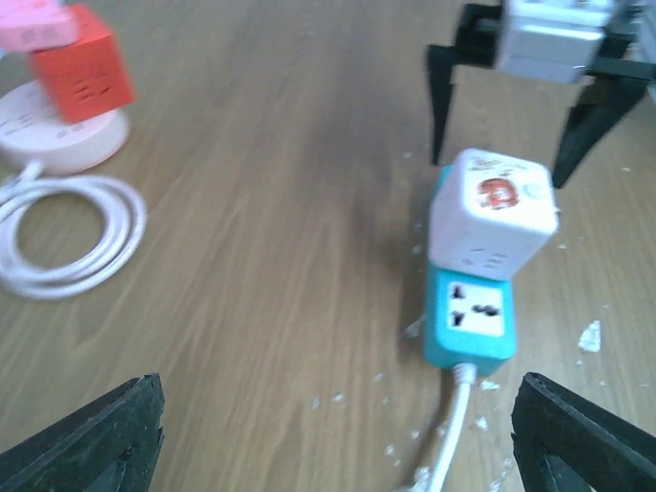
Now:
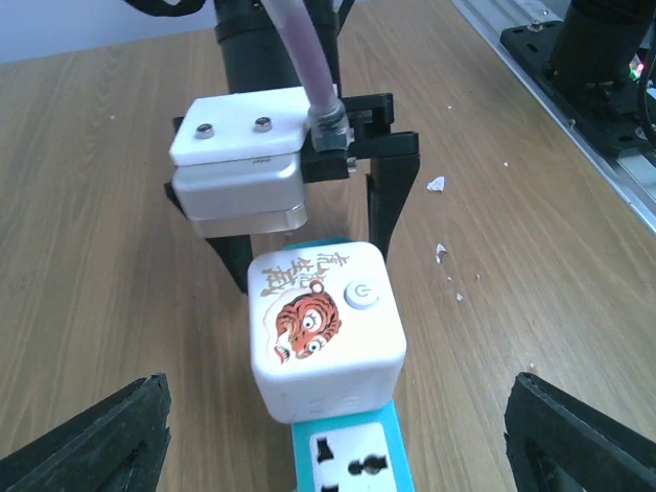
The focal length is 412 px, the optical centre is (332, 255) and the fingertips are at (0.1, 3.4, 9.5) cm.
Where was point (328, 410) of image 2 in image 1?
[475, 264]
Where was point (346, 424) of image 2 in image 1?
[476, 283]
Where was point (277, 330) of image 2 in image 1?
[477, 191]
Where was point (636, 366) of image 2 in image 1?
out of view
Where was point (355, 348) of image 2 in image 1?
[523, 217]
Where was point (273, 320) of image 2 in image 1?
[475, 185]
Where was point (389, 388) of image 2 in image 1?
[518, 266]
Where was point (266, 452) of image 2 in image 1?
[401, 293]
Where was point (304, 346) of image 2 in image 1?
[494, 205]
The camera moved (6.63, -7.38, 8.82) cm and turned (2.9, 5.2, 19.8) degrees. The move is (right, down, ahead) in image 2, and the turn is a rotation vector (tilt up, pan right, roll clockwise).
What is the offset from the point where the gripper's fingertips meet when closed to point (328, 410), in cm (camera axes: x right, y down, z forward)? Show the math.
Match in image 1: (475, 264)
Lens distortion: small
With the camera's turn undone = (475, 264) rotated by (-2.9, -5.2, -19.8) degrees = (433, 243)
Shift in y = 243 − 410 = -167 px
Pixels from centre = 243 − 255 = -12 px
Depth = (focal length × move down − pixels from centre × move ahead) / shift = (412 × (-7.38) − (-12) × 8.82) / (-167) = (-3040.56 − (-105.84)) / (-167) = -2934.72 / (-167) = 17.6 cm
Right of the camera = (x − centre x) × depth / focal length = (328 − 332) × 17.6 / 412 = -0.2 cm
Down from the camera = (y − centre y) × depth / focal length = (410 − 255) × 17.6 / 412 = 6.6 cm
Offset = (right, down, depth) − fingertips = (-0.2, 6.6, 17.6) − (0.1, 3.4, 9.5) = (-0.3, 3.2, 8.1) cm
Would the fingertips close on that exact spot? no
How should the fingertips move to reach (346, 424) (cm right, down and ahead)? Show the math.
Match in image 1: (476, 283)
Lens distortion: small
With the camera's turn undone = (476, 283) rotated by (-2.9, -5.2, -19.8) degrees = (441, 260)
Shift in y = 260 − 424 = -164 px
Pixels from centre = 260 − 255 = 5 px
Depth = (focal length × move down − pixels from centre × move ahead) / shift = (412 × (-7.38) − 5 × 8.82) / (-164) = (-3040.56 − 44.1) / (-164) = -3084.66 / (-164) = 18.8 cm
Right of the camera = (x − centre x) × depth / focal length = (346 − 332) × 18.8 / 412 = 0.6 cm
Down from the camera = (y − centre y) × depth / focal length = (424 − 255) × 18.8 / 412 = 7.7 cm
Offset = (right, down, depth) − fingertips = (0.6, 7.7, 18.8) − (0.1, 3.4, 9.5) = (0.5, 4.3, 9.3) cm
Would the fingertips close on that exact spot? no
